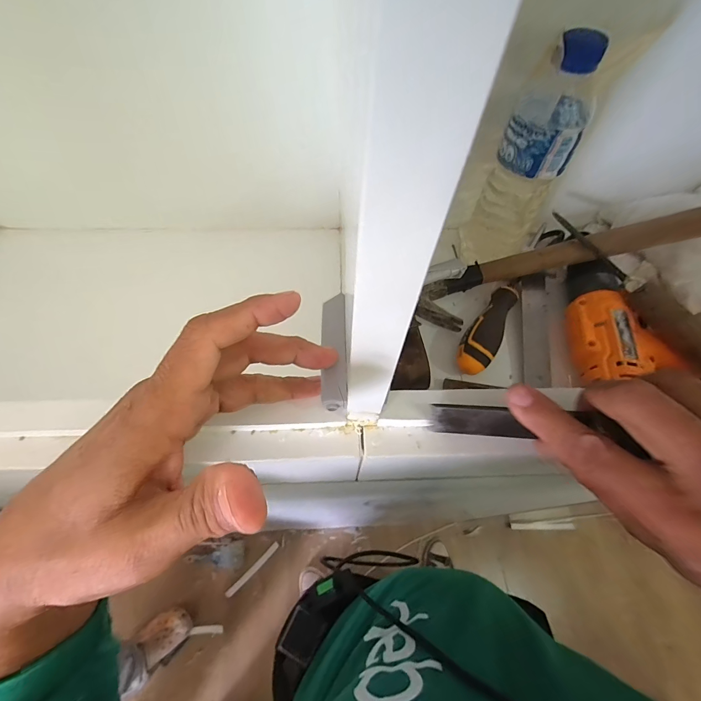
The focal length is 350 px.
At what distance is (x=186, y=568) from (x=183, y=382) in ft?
4.786

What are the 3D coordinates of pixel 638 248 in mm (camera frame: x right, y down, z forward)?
(314, -111, 378)

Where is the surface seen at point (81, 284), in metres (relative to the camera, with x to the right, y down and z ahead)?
(-0.361, -0.088, 0.467)

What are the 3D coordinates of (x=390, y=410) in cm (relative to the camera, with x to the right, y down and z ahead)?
(2.6, 3.9, 22.6)

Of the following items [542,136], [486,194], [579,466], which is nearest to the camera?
[579,466]

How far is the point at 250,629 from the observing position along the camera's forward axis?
1.199 meters

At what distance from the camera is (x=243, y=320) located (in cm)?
16.1

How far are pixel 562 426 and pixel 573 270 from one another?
26.8 centimetres

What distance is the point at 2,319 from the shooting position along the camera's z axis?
0.394 m

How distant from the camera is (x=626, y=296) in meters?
0.326

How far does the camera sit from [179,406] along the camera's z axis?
149 mm

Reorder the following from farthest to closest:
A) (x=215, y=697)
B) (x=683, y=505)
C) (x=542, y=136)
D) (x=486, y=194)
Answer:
(x=215, y=697), (x=486, y=194), (x=542, y=136), (x=683, y=505)

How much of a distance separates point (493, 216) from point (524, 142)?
7.8 centimetres

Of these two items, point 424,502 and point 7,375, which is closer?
point 7,375

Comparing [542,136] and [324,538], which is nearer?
[542,136]

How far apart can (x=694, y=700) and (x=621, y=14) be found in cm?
165.5

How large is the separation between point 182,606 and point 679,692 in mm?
1560

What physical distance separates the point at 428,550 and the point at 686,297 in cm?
124.8

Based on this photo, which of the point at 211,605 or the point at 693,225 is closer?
the point at 693,225

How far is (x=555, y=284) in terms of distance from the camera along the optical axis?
1.288 feet

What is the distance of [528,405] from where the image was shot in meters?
0.196

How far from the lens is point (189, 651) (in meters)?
1.155

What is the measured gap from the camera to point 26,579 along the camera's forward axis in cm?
14.0
